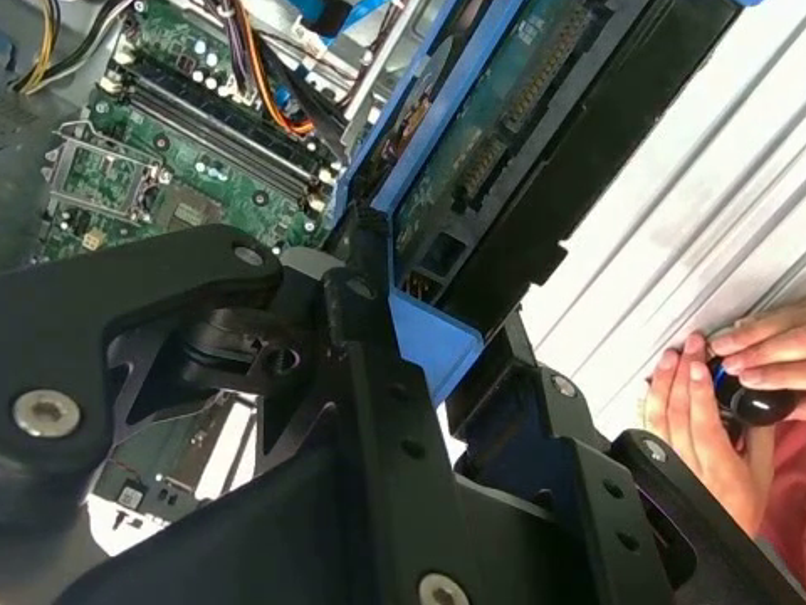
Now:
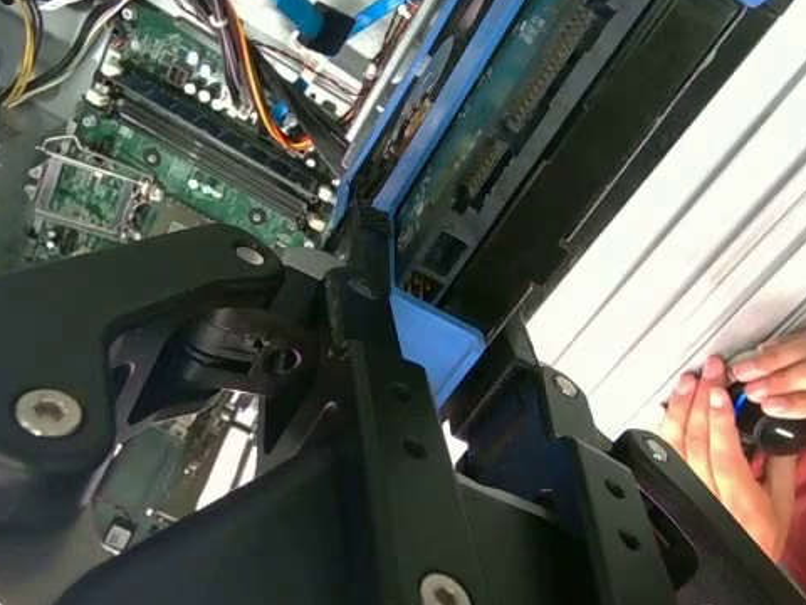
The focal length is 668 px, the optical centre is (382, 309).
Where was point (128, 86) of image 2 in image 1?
[140, 74]
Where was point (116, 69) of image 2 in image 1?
[129, 58]
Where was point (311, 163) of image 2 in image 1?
[312, 147]
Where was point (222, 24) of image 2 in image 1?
[229, 14]
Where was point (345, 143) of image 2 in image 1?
[343, 124]
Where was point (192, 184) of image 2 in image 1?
[199, 167]
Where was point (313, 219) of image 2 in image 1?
[313, 200]
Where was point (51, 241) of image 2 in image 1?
[65, 222]
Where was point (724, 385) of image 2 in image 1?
[704, 360]
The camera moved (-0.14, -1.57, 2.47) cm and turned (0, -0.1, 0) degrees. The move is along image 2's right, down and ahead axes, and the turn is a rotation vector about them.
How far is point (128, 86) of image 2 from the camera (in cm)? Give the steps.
Same point in image 1: (140, 74)
Lens distortion: small
Without the rotation = (140, 74) rotated by (0, 0.1, 0) degrees = (141, 74)
Parallax in x = 141 − 128 = 13 px
Pixels from centre = 141 − 382 = -241 px
Depth = (focal length × move right − pixels from centre × move ahead) / parallax = (668 × (-0.14) − (-241) × 2.47) / 13 = (-93.52 − (-595.27)) / 13 = 501.75 / 13 = 38.6 cm
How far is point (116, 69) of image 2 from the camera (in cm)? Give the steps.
Same point in image 1: (129, 58)
Lens distortion: small
Without the rotation = (129, 58) rotated by (0, 0.1, 0) degrees = (130, 58)
Parallax in x = 130 − 116 = 14 px
Pixels from centre = 130 − 382 = -252 px
Depth = (focal length × move right − pixels from centre × move ahead) / parallax = (668 × (-0.14) − (-252) × 2.47) / 14 = (-93.52 − (-622.44)) / 14 = 528.92 / 14 = 37.8 cm
